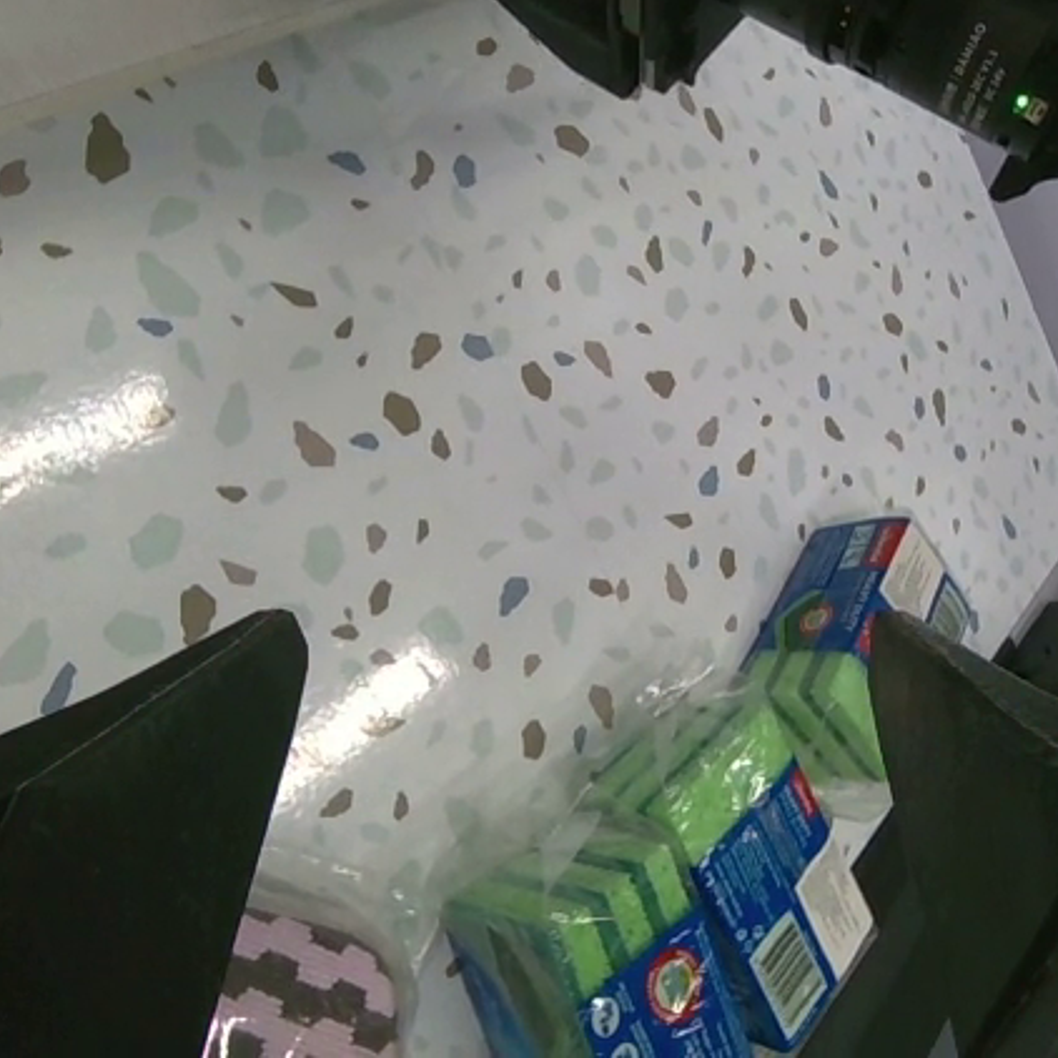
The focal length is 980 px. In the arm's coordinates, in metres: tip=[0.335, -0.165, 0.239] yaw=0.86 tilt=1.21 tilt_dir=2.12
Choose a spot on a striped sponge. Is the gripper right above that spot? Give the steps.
Striped sponge: pixel (332, 996)
Where the gripper would land: (169, 676)
Gap right in the picture ~ 0.041 m
Gap up in the picture ~ -0.092 m
Picture right, in the arm's axes = (cos(yaw), sin(yaw)) = (cos(0.86), sin(0.86)) = (0.652, 0.758)
Picture up, in the arm's axes = (-sin(yaw), cos(yaw)) = (-0.758, 0.652)
Move = gap right * picture right + gap up * picture up = 0.041 * (0.652, 0.758) + (-0.092) * (-0.758, 0.652) = (0.096, -0.029) m
Goal = tip + move = (0.335, -0.165) + (0.096, -0.029) = (0.431, -0.194) m
Length of the move = sqrt(0.096**2 + (-0.029)**2) = 0.100 m
Lined up (within 0.02 m)? 0.100 >= 0.02, so no
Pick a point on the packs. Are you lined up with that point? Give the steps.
Packs: pixel (783, 846)
Where the gripper would land: (169, 676)
Gap right in the picture ~ 0.227 m
Gap up in the picture ~ -0.063 m
Picture right, in the arm's axes = (cos(yaw), sin(yaw)) = (cos(0.86), sin(0.86)) = (0.652, 0.758)
Picture up, in the arm's axes = (-sin(yaw), cos(yaw)) = (-0.758, 0.652)
Move = gap right * picture right + gap up * picture up = 0.227 * (0.652, 0.758) + (-0.063) * (-0.758, 0.652) = (0.196, 0.131) m
Goal = tip + move = (0.335, -0.165) + (0.196, 0.131) = (0.531, -0.034) m
Length of the move = sqrt(0.196**2 + 0.131**2) = 0.236 m
Lined up (within 0.02 m)? 0.236 >= 0.02, so no
